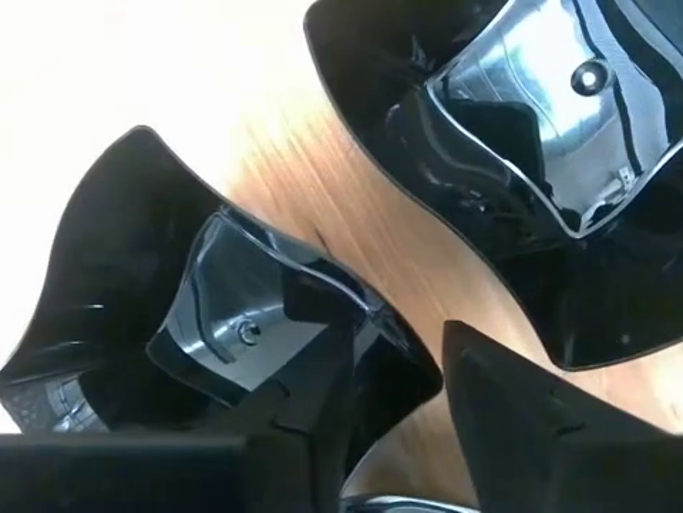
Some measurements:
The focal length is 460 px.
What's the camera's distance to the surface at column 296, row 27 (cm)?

About 11.7 cm from the camera.

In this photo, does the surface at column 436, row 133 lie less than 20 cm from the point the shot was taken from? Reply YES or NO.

YES.

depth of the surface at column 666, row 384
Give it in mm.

The camera is 113 mm from the surface at column 666, row 384.

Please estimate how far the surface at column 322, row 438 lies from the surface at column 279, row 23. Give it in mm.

It's about 102 mm.

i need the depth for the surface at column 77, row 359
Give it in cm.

Its depth is about 13.0 cm.

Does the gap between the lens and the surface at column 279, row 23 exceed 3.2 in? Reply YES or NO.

YES.

